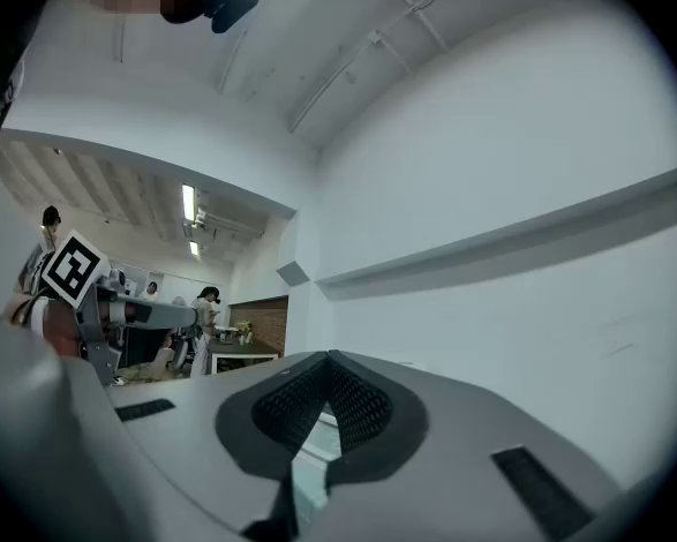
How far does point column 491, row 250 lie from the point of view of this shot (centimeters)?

Approx. 65.2 cm

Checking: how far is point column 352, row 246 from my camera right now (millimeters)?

Approx. 1165 mm

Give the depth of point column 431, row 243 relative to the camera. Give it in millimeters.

Approx. 745 mm

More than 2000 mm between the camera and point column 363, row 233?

Nope

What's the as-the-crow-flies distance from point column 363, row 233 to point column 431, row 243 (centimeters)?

Approx. 46.3 cm

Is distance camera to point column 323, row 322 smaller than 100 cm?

Nope

